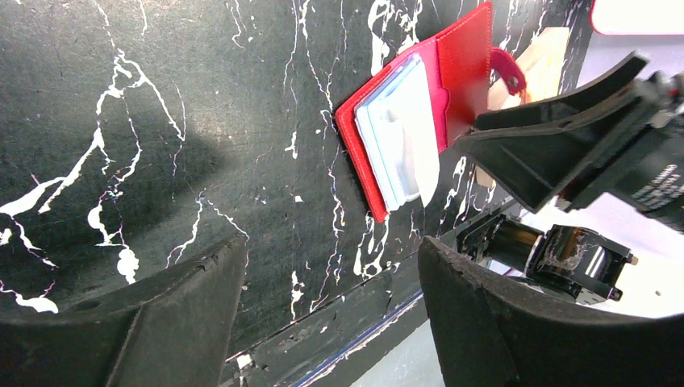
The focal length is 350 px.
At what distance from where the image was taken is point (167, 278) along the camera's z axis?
0.300 feet

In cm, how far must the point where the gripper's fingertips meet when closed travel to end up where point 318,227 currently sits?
9.0

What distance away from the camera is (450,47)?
0.817 ft

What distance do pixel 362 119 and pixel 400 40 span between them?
0.217 ft

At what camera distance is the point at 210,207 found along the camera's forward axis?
0.176 metres

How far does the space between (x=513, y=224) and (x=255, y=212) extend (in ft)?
1.305

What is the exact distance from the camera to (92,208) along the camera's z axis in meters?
0.139

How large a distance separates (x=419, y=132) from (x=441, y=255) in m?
0.156

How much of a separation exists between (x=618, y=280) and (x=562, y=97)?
251 mm

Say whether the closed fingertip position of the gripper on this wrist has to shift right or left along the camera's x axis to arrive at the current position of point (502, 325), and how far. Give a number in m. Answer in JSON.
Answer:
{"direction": "right", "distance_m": 0.038}

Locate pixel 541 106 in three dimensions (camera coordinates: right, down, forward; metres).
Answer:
(0.166, -0.073, 0.278)

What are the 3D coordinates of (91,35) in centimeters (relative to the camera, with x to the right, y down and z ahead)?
(-8.6, -5.7, 12.1)

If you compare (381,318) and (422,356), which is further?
(422,356)

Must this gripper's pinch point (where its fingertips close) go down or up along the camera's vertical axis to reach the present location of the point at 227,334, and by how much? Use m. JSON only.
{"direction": "down", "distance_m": 0.031}

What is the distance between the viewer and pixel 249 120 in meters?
0.175

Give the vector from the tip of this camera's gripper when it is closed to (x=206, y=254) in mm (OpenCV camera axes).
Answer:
(-40, 1, -36)

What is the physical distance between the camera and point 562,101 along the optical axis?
10.59 inches

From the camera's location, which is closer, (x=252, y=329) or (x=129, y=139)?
(x=129, y=139)

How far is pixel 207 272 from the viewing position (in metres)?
0.104

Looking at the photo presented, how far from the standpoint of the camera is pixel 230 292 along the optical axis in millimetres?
126

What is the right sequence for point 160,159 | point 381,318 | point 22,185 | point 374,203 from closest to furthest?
point 22,185 < point 160,159 < point 374,203 < point 381,318

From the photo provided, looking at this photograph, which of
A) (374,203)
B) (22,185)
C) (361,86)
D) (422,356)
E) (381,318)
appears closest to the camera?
(22,185)

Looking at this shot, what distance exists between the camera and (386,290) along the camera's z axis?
33.9cm

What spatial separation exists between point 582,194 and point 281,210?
0.672ft

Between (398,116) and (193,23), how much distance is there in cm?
13.6

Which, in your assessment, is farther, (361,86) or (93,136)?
(361,86)

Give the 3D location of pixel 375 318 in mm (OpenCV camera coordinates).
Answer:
(39, 119, 341)
